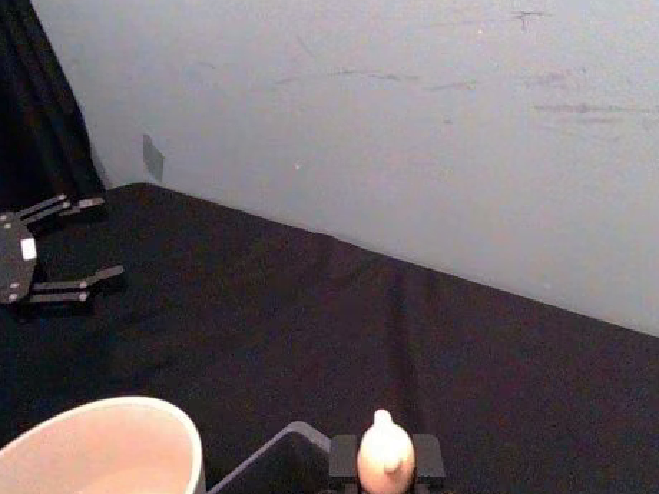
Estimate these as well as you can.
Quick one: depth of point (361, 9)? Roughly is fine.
45 centimetres.
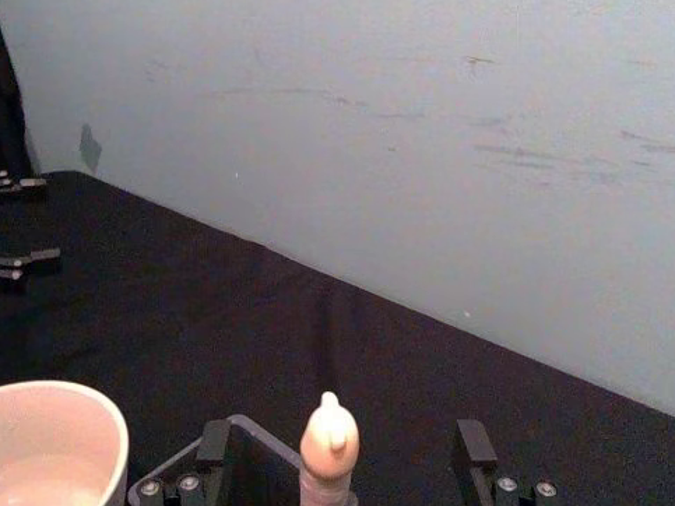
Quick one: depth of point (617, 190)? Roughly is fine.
36 centimetres.
